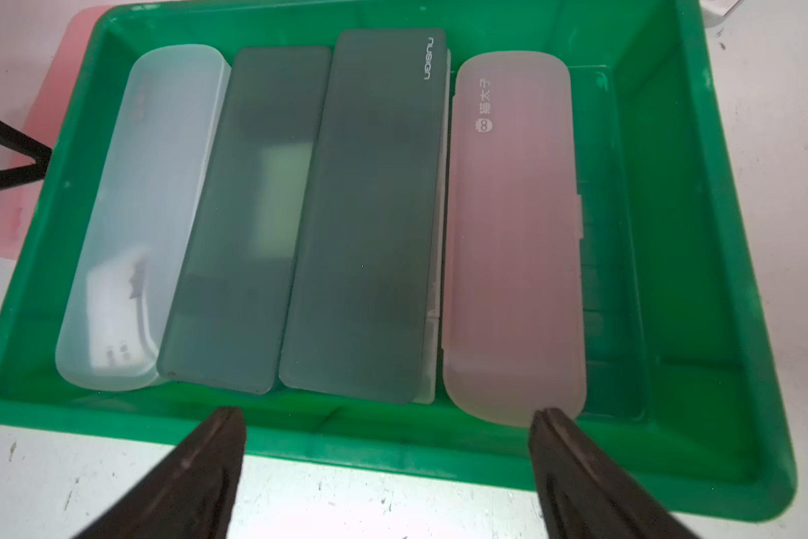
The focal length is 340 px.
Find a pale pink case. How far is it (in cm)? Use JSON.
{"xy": [513, 227], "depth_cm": 20.6}
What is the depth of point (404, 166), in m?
0.20
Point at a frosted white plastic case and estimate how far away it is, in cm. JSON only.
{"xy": [145, 206], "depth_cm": 22.1}
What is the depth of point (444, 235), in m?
0.21
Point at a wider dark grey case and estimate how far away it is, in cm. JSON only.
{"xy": [365, 216], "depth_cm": 19.3}
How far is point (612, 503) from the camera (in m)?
0.07
